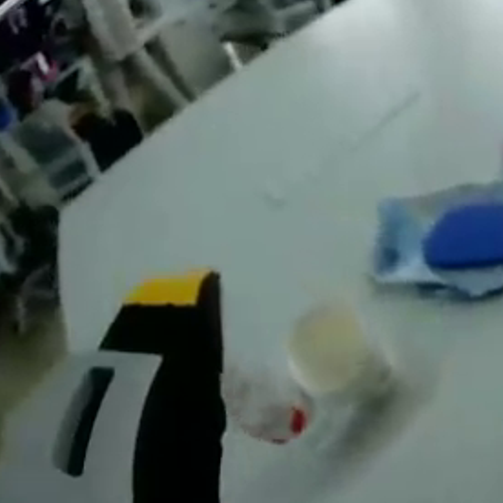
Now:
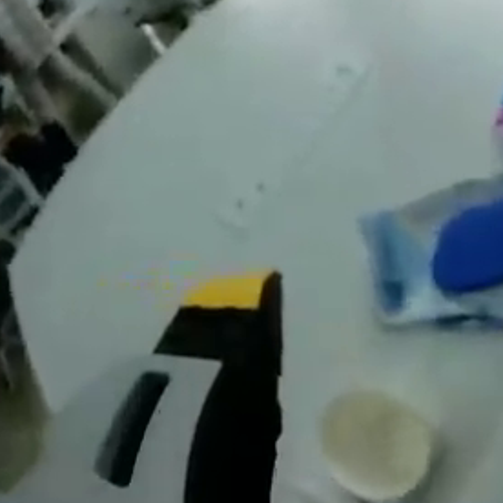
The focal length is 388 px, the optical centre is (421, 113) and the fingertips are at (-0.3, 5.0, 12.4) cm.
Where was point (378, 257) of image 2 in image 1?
[384, 231]
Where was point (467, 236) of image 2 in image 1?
[456, 225]
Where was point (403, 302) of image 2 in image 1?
[395, 268]
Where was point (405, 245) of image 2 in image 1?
[407, 225]
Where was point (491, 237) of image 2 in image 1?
[475, 229]
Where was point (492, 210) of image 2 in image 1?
[482, 209]
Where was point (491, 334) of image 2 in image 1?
[459, 303]
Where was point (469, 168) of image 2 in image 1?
[475, 178]
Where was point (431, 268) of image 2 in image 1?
[422, 246]
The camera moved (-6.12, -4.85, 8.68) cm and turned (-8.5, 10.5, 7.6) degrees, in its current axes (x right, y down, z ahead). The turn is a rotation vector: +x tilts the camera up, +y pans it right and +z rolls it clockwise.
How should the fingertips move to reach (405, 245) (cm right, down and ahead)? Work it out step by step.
Match in image 1: (407, 225)
Lens distortion: small
Corrected for the turn = (407, 225) rotated by (8.5, -10.5, -7.6) degrees = (347, 172)
Shift in y = 172 − 245 = -73 px
Pixels from centre = 172 − 113 = 59 px
Depth = (focal length × move down − pixels from centre × move ahead) ÷ shift = (388 × (-4.85) − 59 × 8.68) ÷ (-73) = (-1881.8 − 512.12) ÷ (-73) = -2393.92 ÷ (-73) = 32.8 cm
Right of the camera ≈ -1.4 cm
Down from the camera ≈ 11.6 cm
Offset = (right, down, depth) − fingertips = (-1.4, 11.6, 32.8) − (-0.3, 5.0, 12.4) = (-1.1, 6.6, 20.4) cm
Between the fingers? no
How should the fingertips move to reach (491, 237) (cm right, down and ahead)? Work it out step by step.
Match in image 1: (475, 229)
Lens distortion: small
Corrected for the turn = (475, 229) rotated by (8.5, -10.5, -7.6) degrees = (414, 164)
Shift in x = 414 − 491 = -77 px
Pixels from centre = 414 − 421 = -7 px
Depth = (focal length × move right − pixels from centre × move ahead) ÷ shift = (388 × (-6.12) − (-7) × 8.68) ÷ (-77) = (-2374.56 − (-60.76)) ÷ (-77) = -2313.8 ÷ (-77) = 30.0 cm
Right of the camera ≈ 5.6 cm
Down from the camera ≈ 10.1 cm
Offset = (right, down, depth) − fingertips = (5.6, 10.1, 30.0) − (-0.3, 5.0, 12.4) = (5.9, 5.1, 17.6) cm
Between the fingers? no
